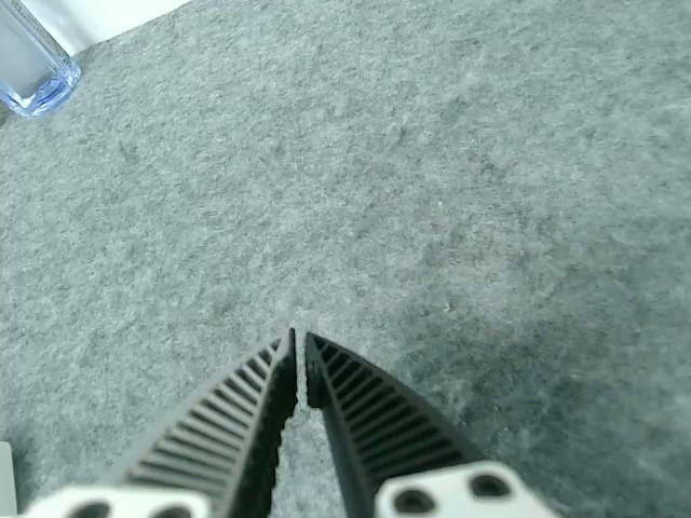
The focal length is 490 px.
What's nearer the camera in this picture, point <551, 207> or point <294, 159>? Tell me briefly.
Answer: Point <551, 207>.
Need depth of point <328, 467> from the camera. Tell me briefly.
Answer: 174 millimetres.
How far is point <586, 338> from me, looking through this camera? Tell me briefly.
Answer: Somewhere near 169 millimetres.
